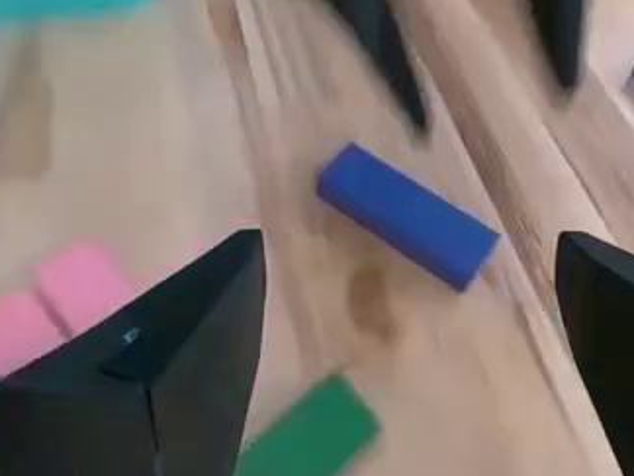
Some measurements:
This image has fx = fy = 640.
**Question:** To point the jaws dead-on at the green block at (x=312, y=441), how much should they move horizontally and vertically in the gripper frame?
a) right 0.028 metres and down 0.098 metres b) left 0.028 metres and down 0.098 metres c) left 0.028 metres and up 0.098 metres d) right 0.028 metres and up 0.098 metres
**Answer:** b)

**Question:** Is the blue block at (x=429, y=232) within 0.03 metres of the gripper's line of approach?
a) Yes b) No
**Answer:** b)

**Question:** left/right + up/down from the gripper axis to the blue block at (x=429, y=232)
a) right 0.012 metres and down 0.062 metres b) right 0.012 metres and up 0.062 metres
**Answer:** a)

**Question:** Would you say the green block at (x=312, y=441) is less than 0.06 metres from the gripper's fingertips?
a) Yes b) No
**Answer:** b)

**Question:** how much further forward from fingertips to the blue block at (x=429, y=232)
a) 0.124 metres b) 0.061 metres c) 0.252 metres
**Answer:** a)

